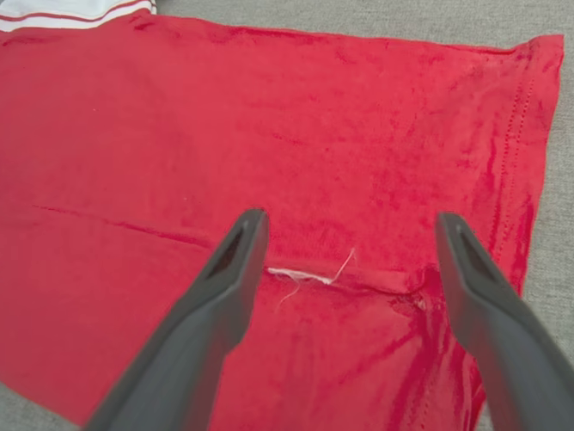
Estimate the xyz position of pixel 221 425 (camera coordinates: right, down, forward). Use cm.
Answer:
(-2.4, 7.8, 16.7)

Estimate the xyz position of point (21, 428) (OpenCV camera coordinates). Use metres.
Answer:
(-0.114, 0.092, 0.198)

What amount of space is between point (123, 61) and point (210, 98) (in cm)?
9.0

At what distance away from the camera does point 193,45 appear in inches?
11.38

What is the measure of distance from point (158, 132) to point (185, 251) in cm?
8.5

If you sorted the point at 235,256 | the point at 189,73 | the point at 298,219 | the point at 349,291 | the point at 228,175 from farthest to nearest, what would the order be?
the point at 189,73
the point at 228,175
the point at 298,219
the point at 349,291
the point at 235,256

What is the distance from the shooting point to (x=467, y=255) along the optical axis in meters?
0.089

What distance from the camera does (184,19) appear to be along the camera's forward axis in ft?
0.965

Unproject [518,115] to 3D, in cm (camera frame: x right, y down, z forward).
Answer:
(10.8, -4.6, 18.5)

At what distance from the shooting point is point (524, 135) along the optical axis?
183 millimetres

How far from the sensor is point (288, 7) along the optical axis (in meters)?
0.297

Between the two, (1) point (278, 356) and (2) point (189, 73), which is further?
(2) point (189, 73)

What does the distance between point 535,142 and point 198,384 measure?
0.586 feet

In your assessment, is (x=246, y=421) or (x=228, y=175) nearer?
(x=246, y=421)

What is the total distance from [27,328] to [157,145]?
0.110 m

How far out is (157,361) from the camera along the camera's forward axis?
0.070 metres

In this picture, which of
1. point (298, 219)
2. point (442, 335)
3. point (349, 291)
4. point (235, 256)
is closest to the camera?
point (235, 256)

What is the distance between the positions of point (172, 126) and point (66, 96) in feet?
0.329

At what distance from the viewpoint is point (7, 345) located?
214mm

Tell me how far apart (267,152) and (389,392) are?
12.9cm

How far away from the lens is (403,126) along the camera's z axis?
20.8 centimetres

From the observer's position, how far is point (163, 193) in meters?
0.230

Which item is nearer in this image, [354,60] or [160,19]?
[354,60]
